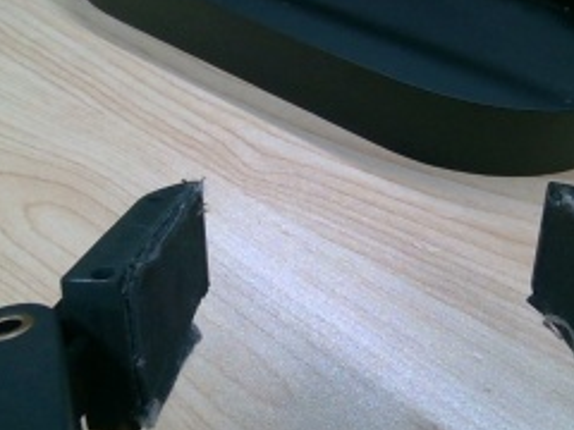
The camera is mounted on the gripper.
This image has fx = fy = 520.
Depth estimate for the surface at <228, 385>, please. [inches] Use a full sentence.
Answer: Seen from the camera, the surface at <228, 385> lies at a depth of 5.2 in.
Is the surface at <245, 58> further back in the scene than the surface at <517, 347>? (Y/N)
Answer: Y.
Is distance camera to the surface at <237, 84> smaller than 6.4 in? (Y/N)
Answer: N.
Give me the range from the camera to the surface at <455, 106>. [inches] Use a full sentence.
Answer: The scene depth at the surface at <455, 106> is 6.3 in.
Depth to the surface at <553, 249>, please. [inches] Use a full sentence.
Answer: The surface at <553, 249> sits 3.6 in from the camera.
Tell me if the surface at <178, 146> is nearer to the camera than 12 in. (Y/N)
Answer: Y.
What's the length of the vector from the surface at <228, 385> to the surface at <178, 146>? [inches] Use a full sentence.
Answer: distance from the surface at <228, 385> to the surface at <178, 146> is roughly 3.5 in
